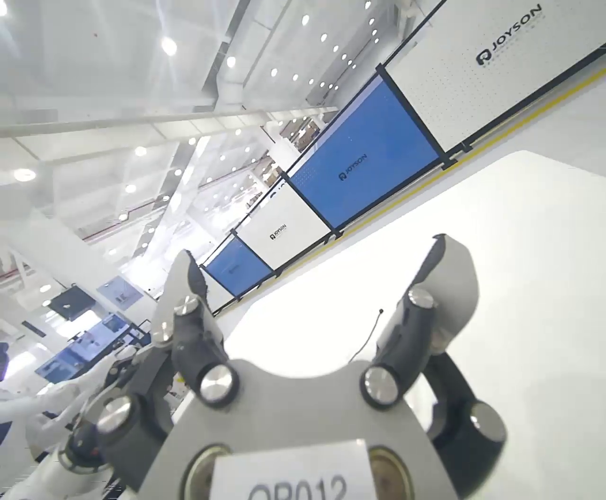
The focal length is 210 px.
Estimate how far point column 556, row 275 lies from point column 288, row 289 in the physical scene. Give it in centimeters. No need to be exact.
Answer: 65 centimeters
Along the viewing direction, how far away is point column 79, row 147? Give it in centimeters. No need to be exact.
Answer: 277 centimeters
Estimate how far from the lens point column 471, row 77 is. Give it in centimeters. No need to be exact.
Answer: 128 centimeters
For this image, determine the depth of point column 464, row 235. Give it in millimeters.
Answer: 324 millimeters
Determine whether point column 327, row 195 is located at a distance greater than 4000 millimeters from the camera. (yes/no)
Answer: no
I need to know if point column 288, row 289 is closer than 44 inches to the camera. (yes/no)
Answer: yes
